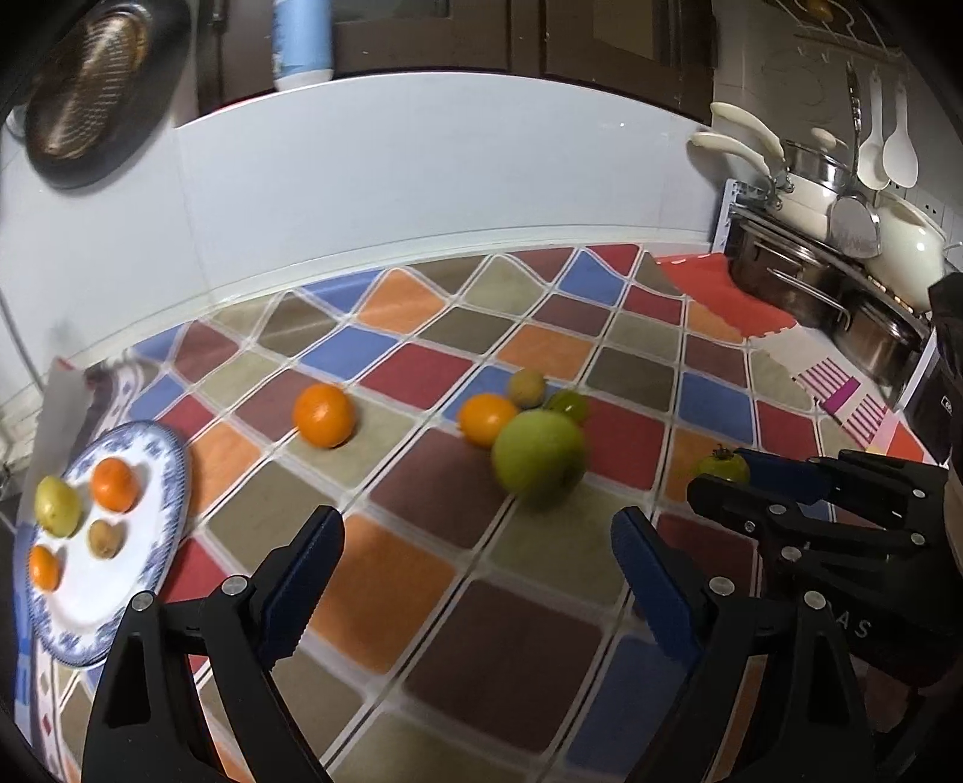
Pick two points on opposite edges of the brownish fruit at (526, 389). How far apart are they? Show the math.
Physical span ≈ 2.5 cm
Edges: (507, 385), (544, 394)
Apparent span = √((544 − 507)² + (394 − 385)²) = 38 px
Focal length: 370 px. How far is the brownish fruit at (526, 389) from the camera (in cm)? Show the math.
Distance = focal length × physical span / apparent span = 370 × 2.5 / 38 = 24.3 cm
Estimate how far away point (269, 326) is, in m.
0.32
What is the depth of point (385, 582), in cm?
16.0
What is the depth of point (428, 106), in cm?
26.7
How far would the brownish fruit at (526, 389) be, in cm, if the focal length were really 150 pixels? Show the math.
Distance = focal length × physical span / apparent span = 150 × 2.5 / 38 = 9.9 cm
